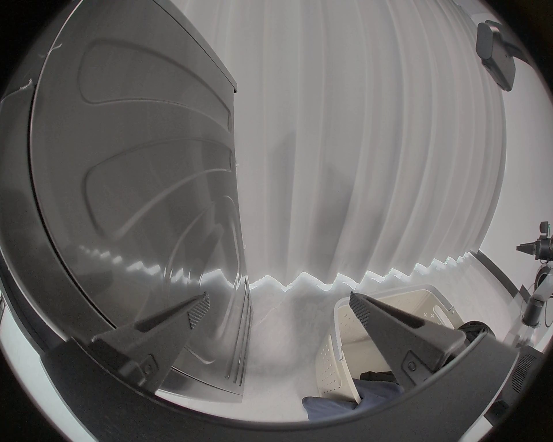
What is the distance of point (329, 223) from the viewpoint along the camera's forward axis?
63.6 centimetres

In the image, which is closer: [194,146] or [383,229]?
[194,146]

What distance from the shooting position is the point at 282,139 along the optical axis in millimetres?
479

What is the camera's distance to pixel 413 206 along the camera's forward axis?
1.850ft

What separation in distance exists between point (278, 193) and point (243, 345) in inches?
21.48

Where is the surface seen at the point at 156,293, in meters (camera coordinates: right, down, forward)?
(-0.101, 0.061, 0.098)

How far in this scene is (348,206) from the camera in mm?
553

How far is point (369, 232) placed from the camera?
2.062ft

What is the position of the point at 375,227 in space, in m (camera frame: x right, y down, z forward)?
(0.450, 0.031, 0.607)

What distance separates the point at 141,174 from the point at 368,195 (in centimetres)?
71.4

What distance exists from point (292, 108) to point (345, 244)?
573 millimetres

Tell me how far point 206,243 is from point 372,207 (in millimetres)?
659

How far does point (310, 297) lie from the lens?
708 millimetres

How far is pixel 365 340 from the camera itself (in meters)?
0.457

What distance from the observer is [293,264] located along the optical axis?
71.6cm

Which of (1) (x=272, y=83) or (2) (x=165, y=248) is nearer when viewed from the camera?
(2) (x=165, y=248)

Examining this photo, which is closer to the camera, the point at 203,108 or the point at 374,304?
the point at 374,304

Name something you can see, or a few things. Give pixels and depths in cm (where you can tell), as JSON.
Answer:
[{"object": "bluish cloth", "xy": [340, 406]}, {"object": "basket", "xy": [345, 340], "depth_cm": 44.4}]
